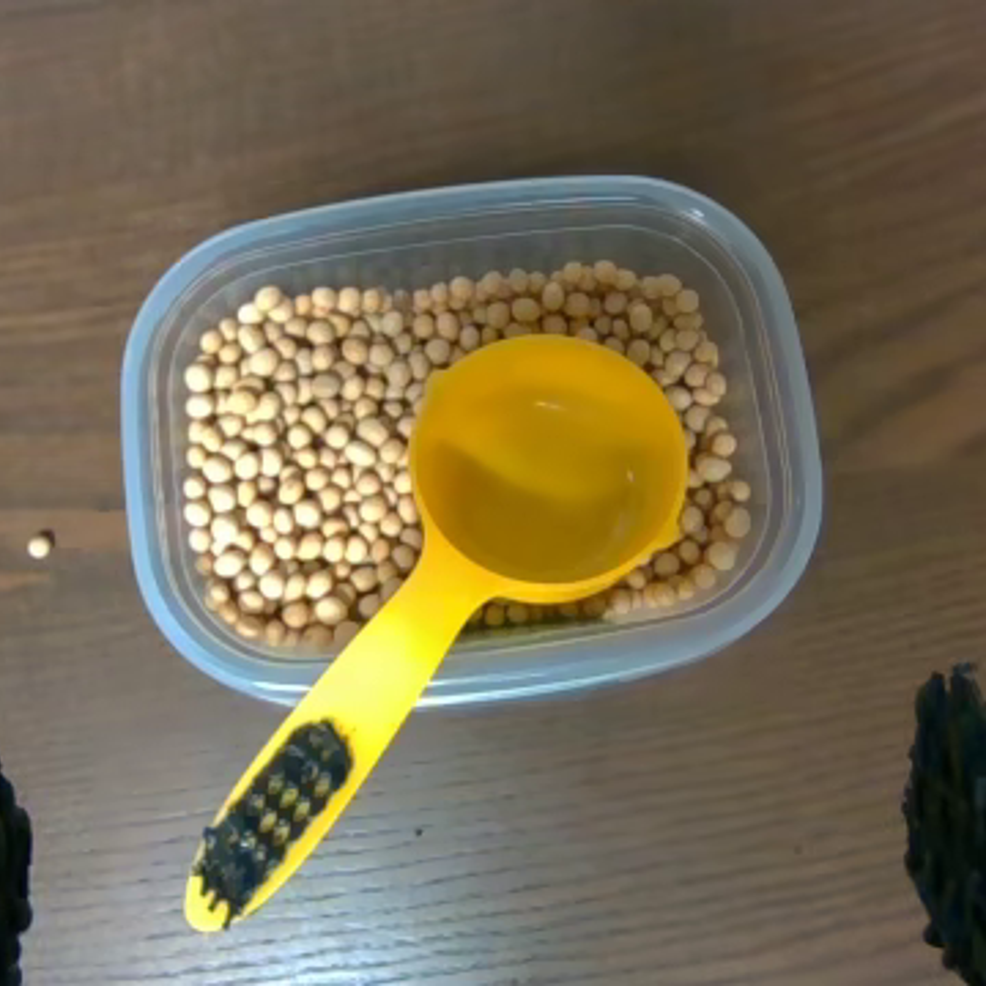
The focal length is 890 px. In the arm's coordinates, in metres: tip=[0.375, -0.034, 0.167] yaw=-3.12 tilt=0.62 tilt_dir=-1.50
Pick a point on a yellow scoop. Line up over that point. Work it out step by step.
Yellow scoop: pixel (543, 456)
Where the gripper would land: (457, 718)
Error right in the picture ≈ 0.021 m
Error up in the picture ≈ 0.067 m
Picture right, in the arm's axes = (cos(yaw), sin(yaw)) = (cos(-3.12), sin(-3.12)) = (-1.000, -0.022)
Picture up, in the arm's axes = (-sin(yaw), cos(yaw)) = (0.022, -1.000)
Move = error right × picture right + error up × picture up = 0.021 × (-1.000, -0.022) + 0.067 × (0.022, -1.000) = (-0.020, -0.067) m
Goal = tip + move = (0.375, -0.034) + (-0.020, -0.067) = (0.355, -0.101) m
Distance to move = √((-0.020)² + (-0.067)²) = 0.070 m
Lined up already (within 0.02 m)? 0.070 ≥ 0.02, so no
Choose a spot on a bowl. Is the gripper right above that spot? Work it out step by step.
Bowl: pixel (417, 236)
Where the gripper would land: (457, 718)
Error right in the picture ≈ -0.009 m
Error up in the picture ≈ 0.119 m
Picture right, in the arm's axes = (cos(yaw), sin(yaw)) = (cos(-3.12), sin(-3.12)) = (-1.000, -0.022)
Picture up, in the arm's axes = (-sin(yaw), cos(yaw)) = (0.022, -1.000)
Move = error right × picture right + error up × picture up = -0.009 × (-1.000, -0.022) + 0.119 × (0.022, -1.000) = (0.012, -0.119) m
Goal = tip + move = (0.375, -0.034) + (0.012, -0.119) = (0.387, -0.153) m
Distance to move = √(0.012² + (-0.119)²) = 0.120 m
Lined up (within 0.02 m)? 0.120 ≥ 0.02, so no
